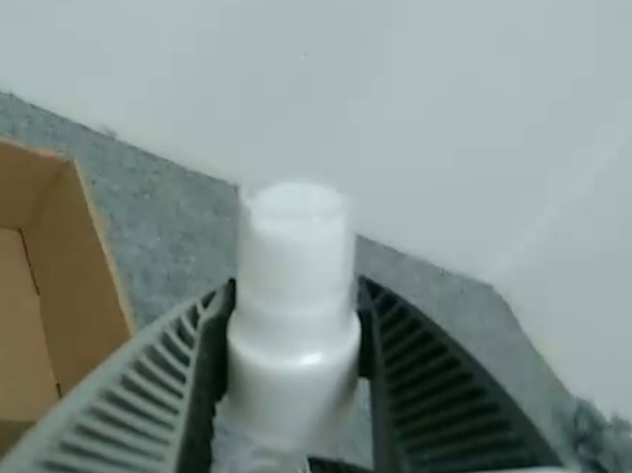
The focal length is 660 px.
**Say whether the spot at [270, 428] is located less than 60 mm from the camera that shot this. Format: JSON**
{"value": false}

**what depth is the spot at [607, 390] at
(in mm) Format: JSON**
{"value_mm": 764}

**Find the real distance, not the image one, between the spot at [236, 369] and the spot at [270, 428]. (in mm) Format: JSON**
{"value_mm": 13}

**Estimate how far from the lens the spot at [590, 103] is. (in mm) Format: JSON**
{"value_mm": 754}

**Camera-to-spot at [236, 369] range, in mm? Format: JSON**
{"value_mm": 116}

